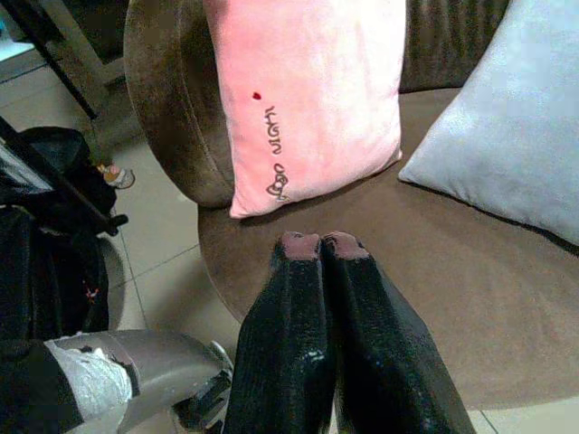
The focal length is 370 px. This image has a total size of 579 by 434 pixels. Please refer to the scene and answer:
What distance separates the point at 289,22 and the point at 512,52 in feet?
0.890

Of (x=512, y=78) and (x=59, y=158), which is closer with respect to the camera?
(x=512, y=78)

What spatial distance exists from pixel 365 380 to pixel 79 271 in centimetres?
106.0

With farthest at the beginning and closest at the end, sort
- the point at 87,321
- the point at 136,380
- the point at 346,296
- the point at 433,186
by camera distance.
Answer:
the point at 87,321
the point at 433,186
the point at 136,380
the point at 346,296

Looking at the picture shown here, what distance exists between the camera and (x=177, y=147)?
1.609 feet

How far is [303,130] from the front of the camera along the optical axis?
1.474 ft

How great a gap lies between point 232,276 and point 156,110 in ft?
0.826

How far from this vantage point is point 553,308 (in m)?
0.424

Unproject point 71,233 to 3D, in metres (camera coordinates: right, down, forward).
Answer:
(-0.610, 0.057, 1.029)

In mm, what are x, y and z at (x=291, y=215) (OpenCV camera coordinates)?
(6, 3, 556)

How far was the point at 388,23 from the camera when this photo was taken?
17.18 inches

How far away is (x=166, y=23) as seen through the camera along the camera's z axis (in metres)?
0.449

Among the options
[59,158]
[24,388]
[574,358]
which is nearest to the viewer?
[24,388]

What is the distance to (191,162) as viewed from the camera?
50.4 centimetres

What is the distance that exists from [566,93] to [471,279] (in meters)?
0.232

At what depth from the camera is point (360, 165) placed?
50.0cm

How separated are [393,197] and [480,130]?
0.471 ft

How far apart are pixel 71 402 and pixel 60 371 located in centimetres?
2.5

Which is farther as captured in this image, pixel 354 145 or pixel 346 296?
pixel 354 145

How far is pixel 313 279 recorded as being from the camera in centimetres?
7.2

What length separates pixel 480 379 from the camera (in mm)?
422

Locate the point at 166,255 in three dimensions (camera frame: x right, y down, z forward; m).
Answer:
(-0.340, 0.118, 1.030)
